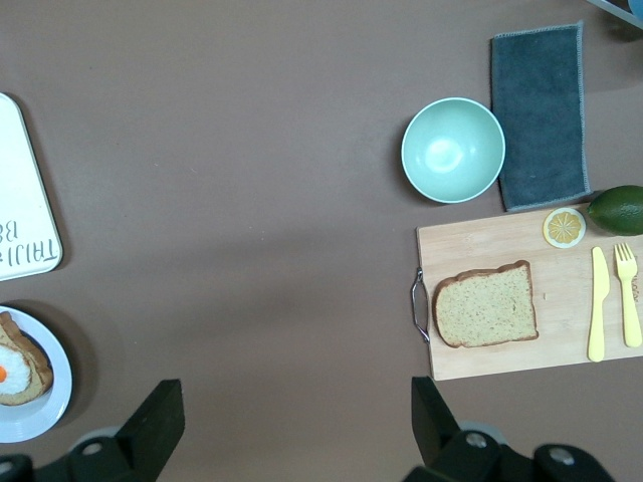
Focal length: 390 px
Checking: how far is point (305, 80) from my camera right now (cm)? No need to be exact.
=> 54
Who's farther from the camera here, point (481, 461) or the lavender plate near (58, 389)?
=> lavender plate near (58, 389)
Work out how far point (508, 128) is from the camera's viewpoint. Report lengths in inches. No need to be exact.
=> 21
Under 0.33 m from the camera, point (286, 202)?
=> No
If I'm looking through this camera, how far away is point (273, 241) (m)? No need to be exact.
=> 0.58
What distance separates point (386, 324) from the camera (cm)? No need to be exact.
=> 59
